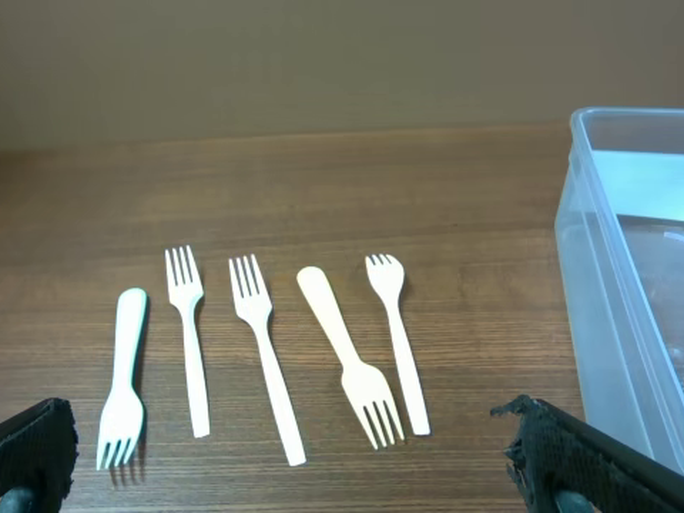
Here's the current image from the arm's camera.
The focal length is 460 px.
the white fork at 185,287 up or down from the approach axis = down
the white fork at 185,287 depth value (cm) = 37.6
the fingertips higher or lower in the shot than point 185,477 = higher
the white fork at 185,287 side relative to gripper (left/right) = left
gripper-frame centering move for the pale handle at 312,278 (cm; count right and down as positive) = [1.1, 10.6]
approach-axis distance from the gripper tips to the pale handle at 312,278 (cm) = 25.5
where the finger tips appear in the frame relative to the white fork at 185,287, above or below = below
